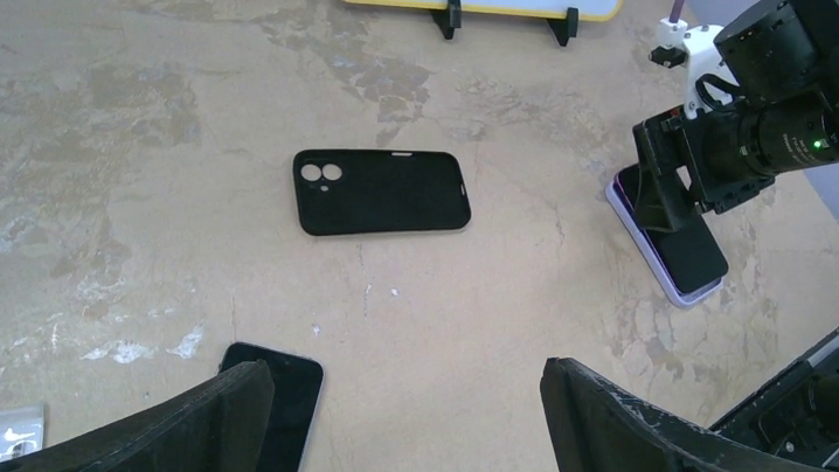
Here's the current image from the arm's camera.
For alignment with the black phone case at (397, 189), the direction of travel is left.
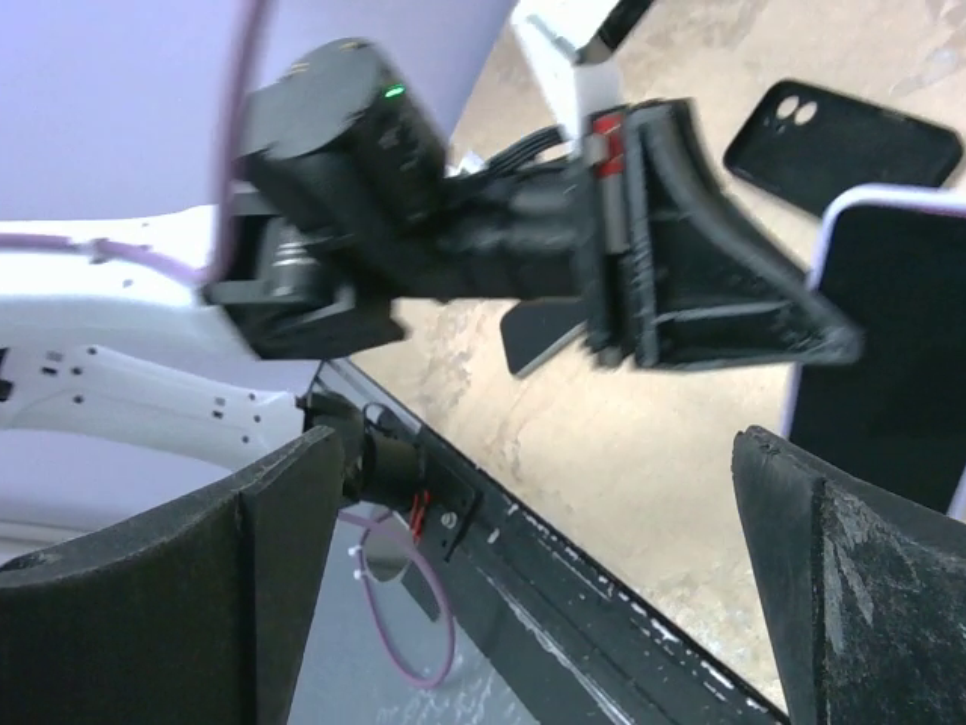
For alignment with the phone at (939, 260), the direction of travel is right.
